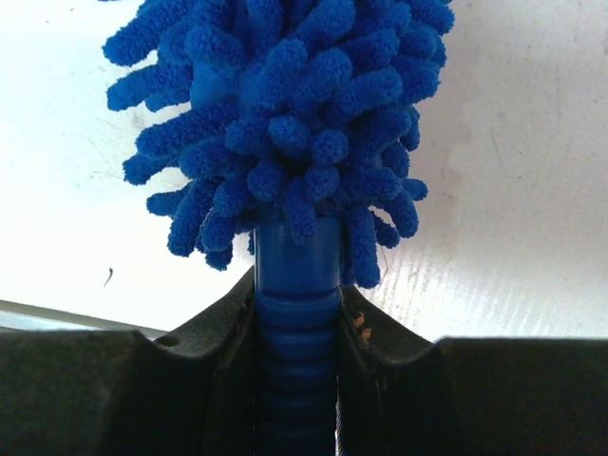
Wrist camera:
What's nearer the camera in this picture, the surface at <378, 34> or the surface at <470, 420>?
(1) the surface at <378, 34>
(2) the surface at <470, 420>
(2)
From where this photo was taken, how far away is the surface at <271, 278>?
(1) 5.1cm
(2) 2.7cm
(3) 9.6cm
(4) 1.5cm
(3)
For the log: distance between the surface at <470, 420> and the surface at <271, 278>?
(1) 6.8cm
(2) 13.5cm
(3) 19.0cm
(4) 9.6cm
(1)
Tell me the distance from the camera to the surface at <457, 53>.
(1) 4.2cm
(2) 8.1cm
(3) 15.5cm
(3)
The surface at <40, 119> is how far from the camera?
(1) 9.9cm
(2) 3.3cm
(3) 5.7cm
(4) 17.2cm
(4)
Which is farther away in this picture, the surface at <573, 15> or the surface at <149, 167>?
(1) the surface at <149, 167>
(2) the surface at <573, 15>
(2)
